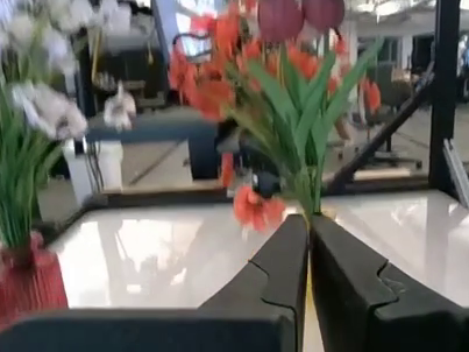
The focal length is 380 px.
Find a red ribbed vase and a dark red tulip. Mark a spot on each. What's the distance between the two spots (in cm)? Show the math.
Red ribbed vase: pixel (26, 288), depth: about 29.5 cm
Dark red tulip: pixel (278, 11), depth: about 28.2 cm
Gap across the image: about 29.2 cm
Depth gap = 29.5 - 28.2 = 1.3 cm
Total distance = sqrt(gap across the image^2 + depth gap^2) = sqrt(29.2^2 + 1.3^2) = 29.2 cm
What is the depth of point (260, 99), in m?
0.342
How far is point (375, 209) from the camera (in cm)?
69.9
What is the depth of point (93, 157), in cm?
117.2
